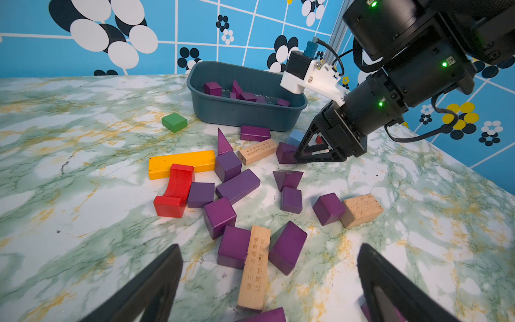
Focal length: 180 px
Query: Test item: indicate whether the tan blocks at (253, 267) is located left or right of the gripper.
Result: left
Query: whats the distance to the yellow bar at (182, 159) from the gripper fingers
Measure in centimetres.
Result: 22.0
Query: With respect to the gripper, is the storage bin at (242, 117) located on the left or on the right?
Result: left
Query: Should the hand be moved left or right to match up with the purple bricks at (237, 185)?
Result: left
Query: I'd like to know the vertical offset, gripper frame, from my fingers' line to the tan blocks at (253, 267). Measure in centimetres.
Result: 10.3 down
Query: Can you tell how far the storage bin at (242, 117) is from the camera (centimetres)?
Result: 35.8
Query: How far forward along the gripper's axis does the purple bricks at (237, 185) sit relative to the gripper's fingertips (centimetres)?
Result: 15.1
